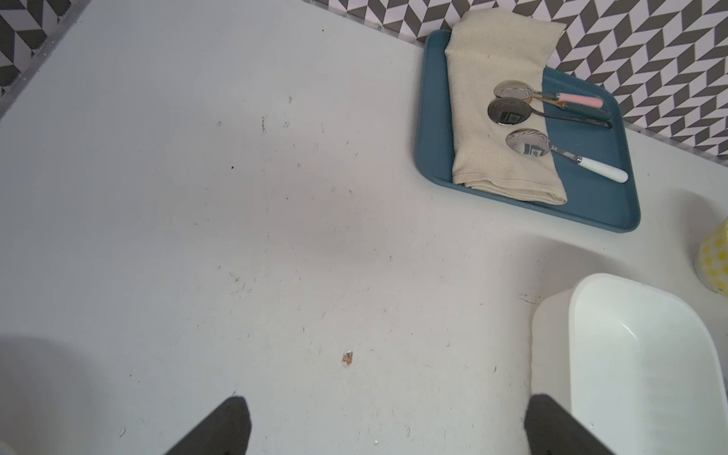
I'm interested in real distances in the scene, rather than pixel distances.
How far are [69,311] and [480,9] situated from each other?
52.2 cm

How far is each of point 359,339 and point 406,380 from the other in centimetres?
5.4

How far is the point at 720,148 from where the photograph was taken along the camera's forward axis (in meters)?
0.513

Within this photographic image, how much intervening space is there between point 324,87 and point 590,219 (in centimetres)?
36.3

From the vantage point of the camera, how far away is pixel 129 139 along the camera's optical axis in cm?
29.0

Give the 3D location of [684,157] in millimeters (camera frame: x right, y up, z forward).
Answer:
(511, 106, 488)

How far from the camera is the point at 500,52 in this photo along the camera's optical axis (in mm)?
405

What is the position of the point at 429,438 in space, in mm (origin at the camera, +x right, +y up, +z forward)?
(57, -172, 269)

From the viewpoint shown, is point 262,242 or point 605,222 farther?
point 605,222

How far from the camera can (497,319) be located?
320 millimetres

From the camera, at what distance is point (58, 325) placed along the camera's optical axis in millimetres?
231

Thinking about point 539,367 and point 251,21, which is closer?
point 539,367

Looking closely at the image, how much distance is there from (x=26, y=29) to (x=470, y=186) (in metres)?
0.499

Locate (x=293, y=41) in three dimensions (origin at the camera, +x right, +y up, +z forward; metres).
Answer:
(-0.088, 0.218, 0.375)

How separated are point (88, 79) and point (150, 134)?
0.282ft

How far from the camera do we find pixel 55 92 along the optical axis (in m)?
0.289

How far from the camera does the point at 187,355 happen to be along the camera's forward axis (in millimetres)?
245

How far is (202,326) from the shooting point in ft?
0.834

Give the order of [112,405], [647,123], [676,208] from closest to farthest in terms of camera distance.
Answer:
[112,405]
[676,208]
[647,123]

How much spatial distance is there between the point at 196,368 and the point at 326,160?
0.710 feet

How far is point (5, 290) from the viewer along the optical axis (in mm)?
231

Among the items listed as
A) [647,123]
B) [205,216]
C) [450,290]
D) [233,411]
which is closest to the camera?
[233,411]

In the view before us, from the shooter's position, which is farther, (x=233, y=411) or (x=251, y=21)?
(x=251, y=21)
